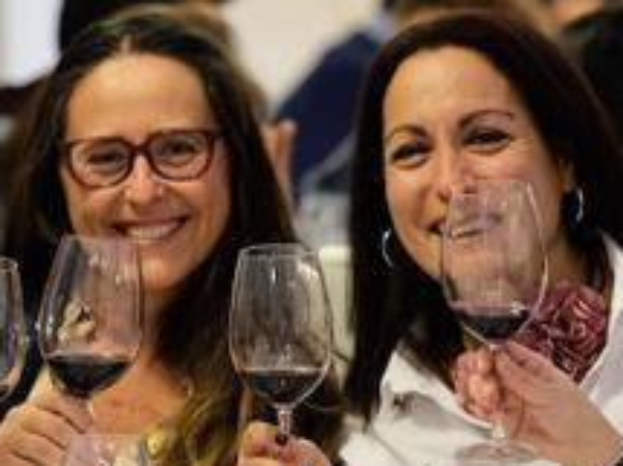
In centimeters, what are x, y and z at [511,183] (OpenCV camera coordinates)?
(23, -6, 358)

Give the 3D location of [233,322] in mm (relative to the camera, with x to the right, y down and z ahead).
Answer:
(-85, 98, 3432)

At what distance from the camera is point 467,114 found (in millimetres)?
3880

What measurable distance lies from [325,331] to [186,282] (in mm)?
581

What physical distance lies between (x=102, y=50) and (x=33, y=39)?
5.09 meters

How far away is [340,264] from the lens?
4766 millimetres

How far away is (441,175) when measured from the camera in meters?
3.84

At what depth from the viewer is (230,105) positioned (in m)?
4.06

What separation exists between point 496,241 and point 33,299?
0.79m

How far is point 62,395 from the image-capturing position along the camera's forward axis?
3470 mm

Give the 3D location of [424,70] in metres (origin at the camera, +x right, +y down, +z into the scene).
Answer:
(0.14, -0.20, 3.90)

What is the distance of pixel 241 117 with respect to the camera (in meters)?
4.06

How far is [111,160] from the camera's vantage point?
4.00m

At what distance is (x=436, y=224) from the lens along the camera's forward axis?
12.6 ft

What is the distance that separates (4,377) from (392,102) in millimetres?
793

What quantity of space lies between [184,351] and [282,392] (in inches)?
20.5

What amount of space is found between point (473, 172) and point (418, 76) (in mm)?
148

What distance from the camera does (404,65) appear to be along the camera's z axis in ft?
12.9
